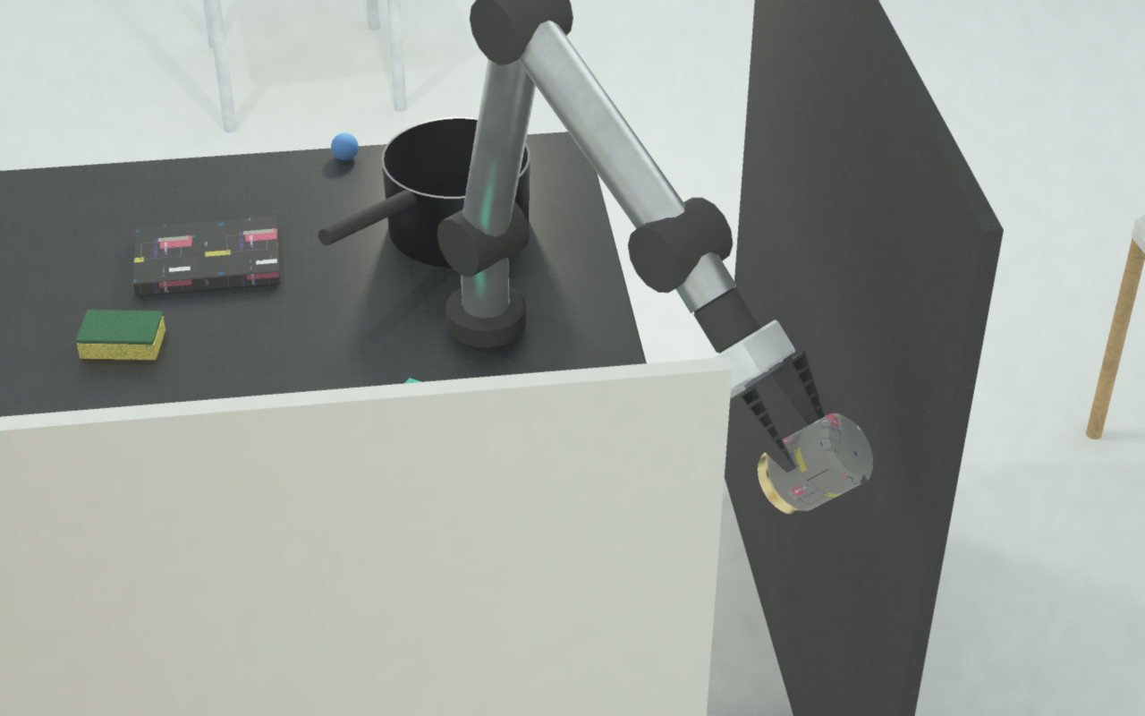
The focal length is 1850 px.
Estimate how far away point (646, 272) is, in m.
2.015
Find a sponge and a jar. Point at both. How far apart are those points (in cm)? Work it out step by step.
Sponge: at (121, 335), depth ≈ 232.2 cm
Jar: at (818, 464), depth ≈ 195.7 cm
Offset in the image plane ≈ 83.9 cm
Depth offset = 232.2 - 195.7 = 36.5 cm
Total distance = √(offset in the image plane² + depth offset²) = √(83.9² + 36.5²) = 91.5 cm
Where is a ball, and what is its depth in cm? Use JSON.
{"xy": [344, 146], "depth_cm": 266.3}
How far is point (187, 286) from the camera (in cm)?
244.1
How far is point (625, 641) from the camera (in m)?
2.057
